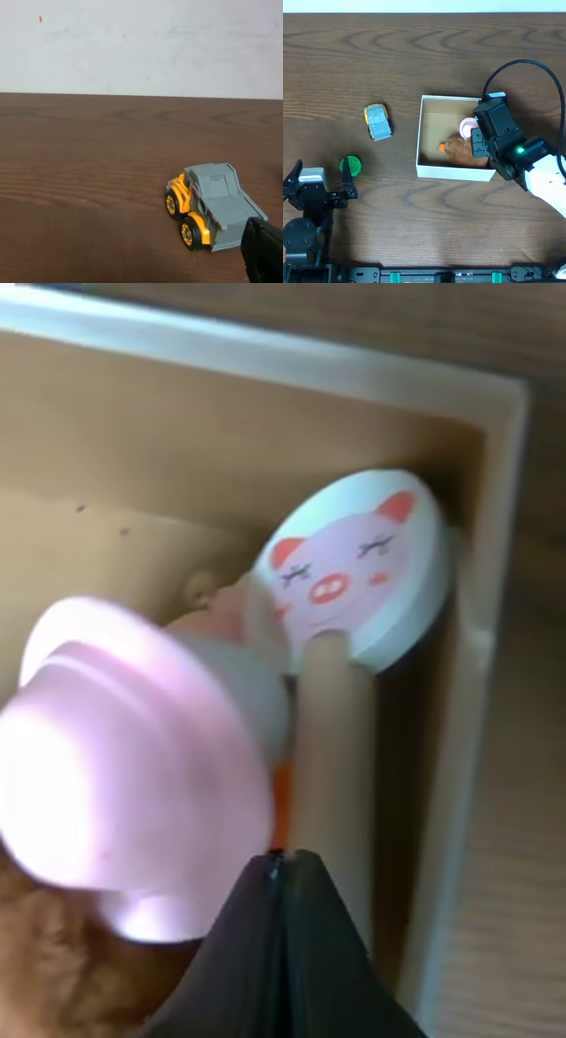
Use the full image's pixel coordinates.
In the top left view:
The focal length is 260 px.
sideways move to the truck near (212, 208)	Right 9.2 cm.
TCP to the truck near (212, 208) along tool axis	11.8 cm.
